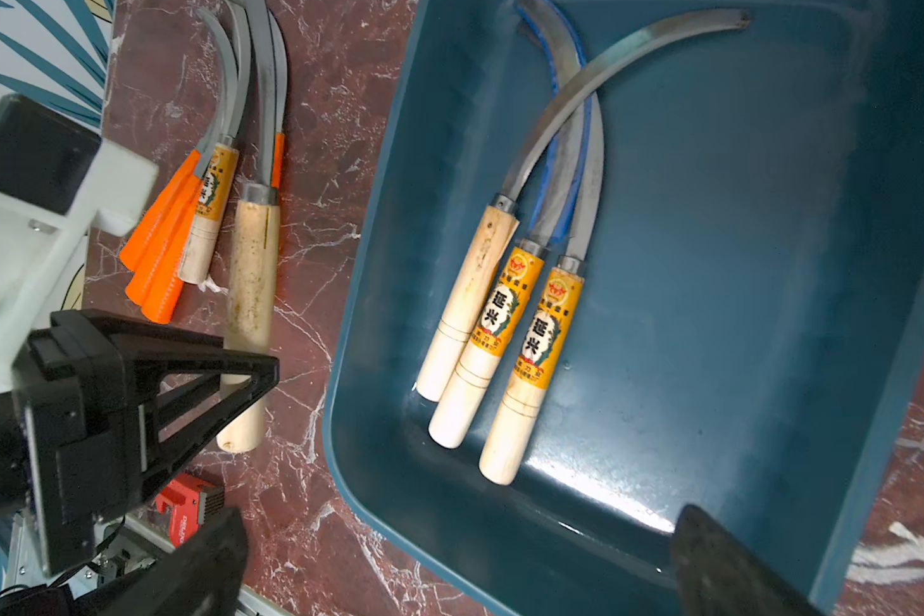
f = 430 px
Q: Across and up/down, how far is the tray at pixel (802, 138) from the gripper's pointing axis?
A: right: 18.0 centimeters; up: 5.2 centimeters
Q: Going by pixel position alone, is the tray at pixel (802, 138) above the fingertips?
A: yes
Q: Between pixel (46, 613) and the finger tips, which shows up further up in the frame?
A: the finger tips
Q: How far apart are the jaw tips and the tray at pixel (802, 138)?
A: 25.4 centimeters
